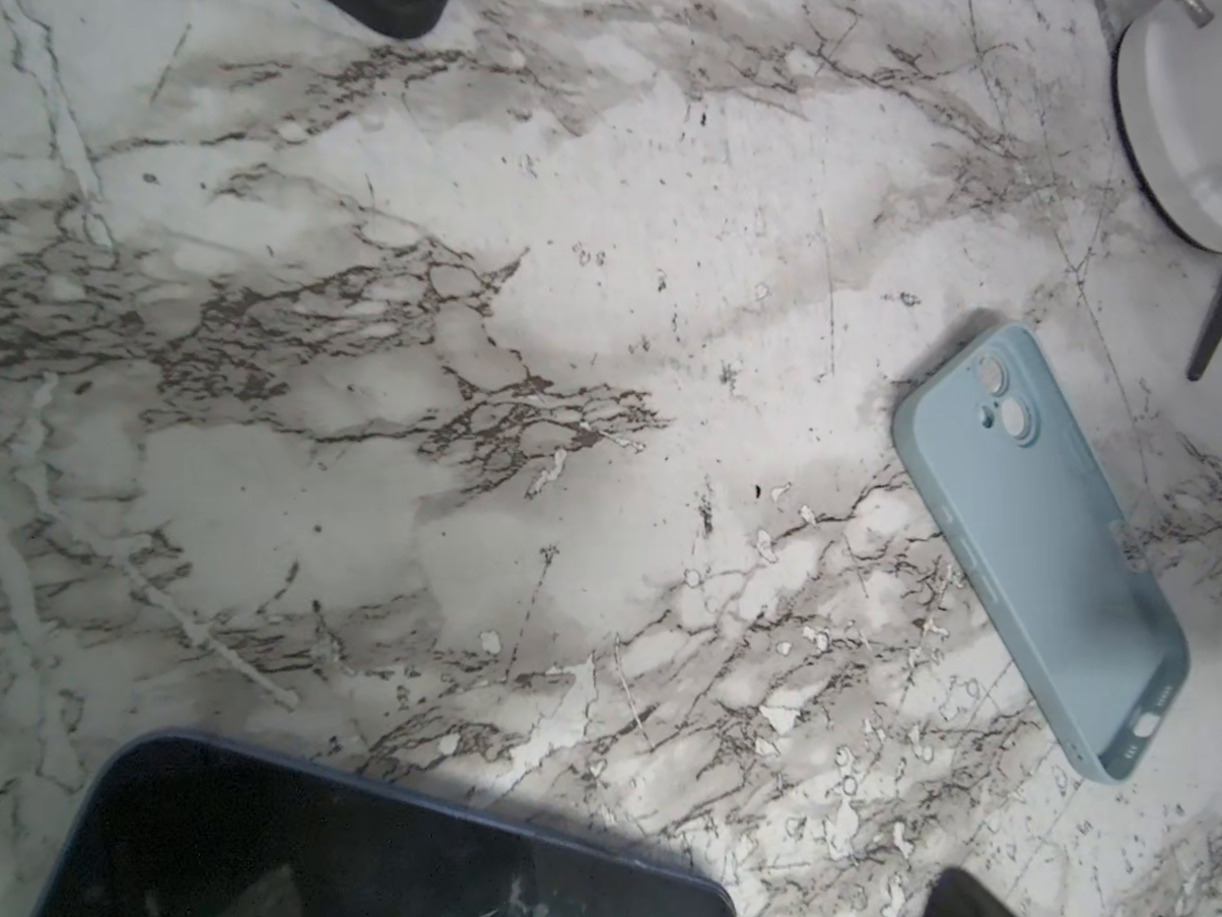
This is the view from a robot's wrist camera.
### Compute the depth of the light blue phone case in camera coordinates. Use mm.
248

